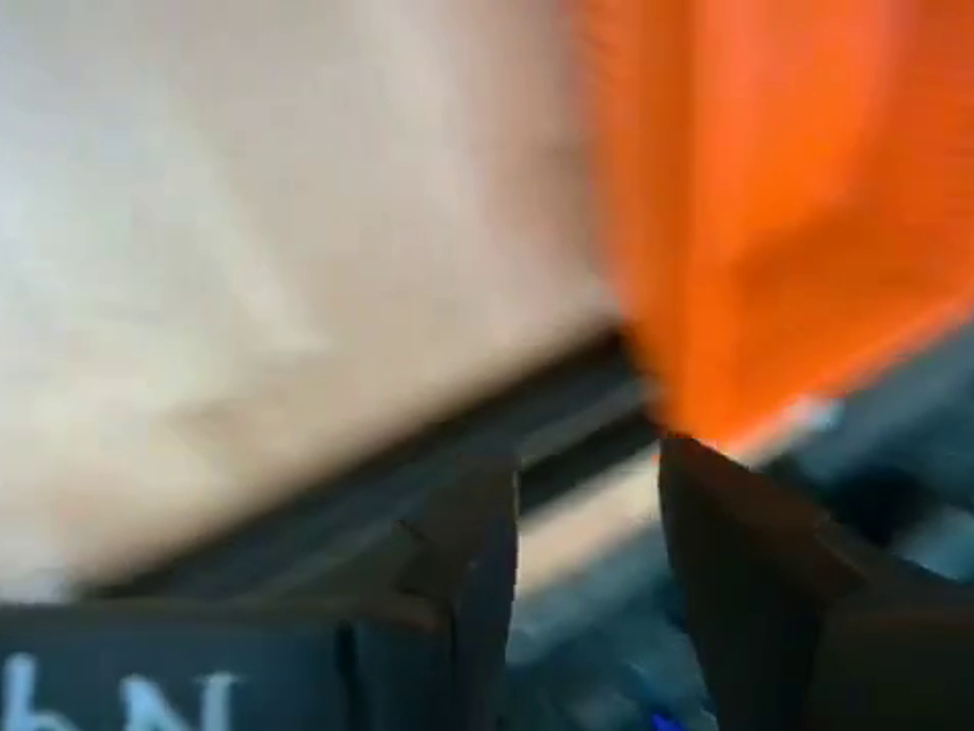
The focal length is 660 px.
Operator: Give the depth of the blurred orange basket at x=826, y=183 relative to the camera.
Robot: 20.5 centimetres
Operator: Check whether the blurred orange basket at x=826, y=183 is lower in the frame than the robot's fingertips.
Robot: no
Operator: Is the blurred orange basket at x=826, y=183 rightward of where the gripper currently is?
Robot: yes
